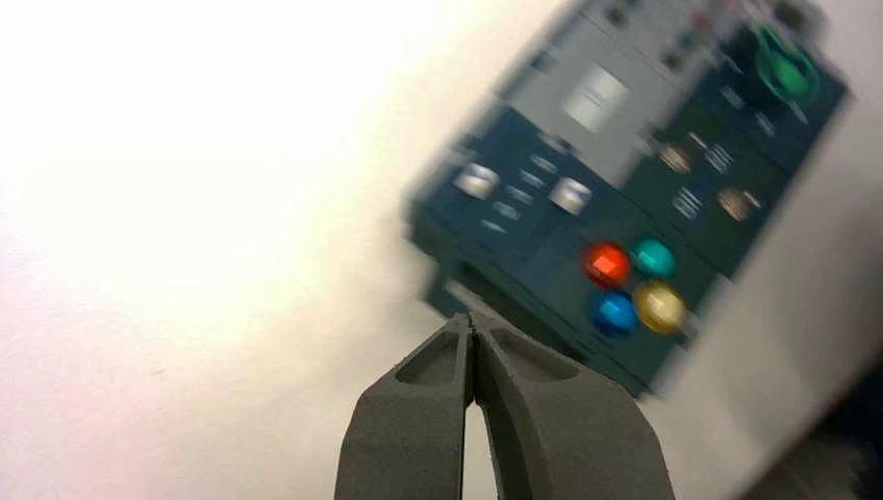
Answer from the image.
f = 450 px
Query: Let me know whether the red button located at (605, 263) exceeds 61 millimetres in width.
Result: No.
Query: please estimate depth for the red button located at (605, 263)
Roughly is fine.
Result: I'd estimate 0.31 metres.
